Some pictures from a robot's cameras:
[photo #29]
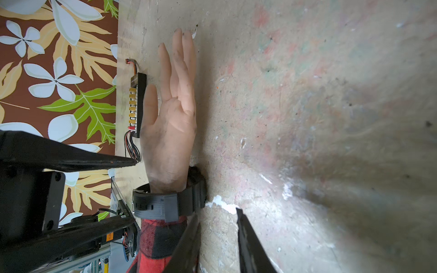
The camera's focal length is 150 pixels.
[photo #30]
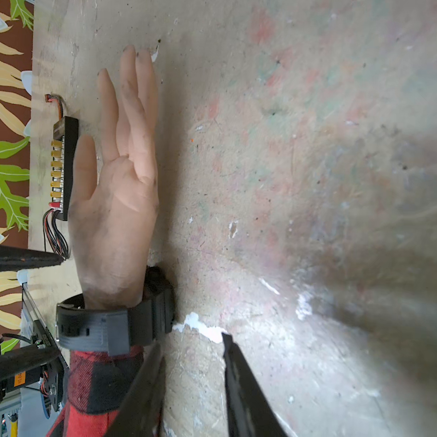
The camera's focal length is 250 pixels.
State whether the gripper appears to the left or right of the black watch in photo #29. right
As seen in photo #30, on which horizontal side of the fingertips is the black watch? left
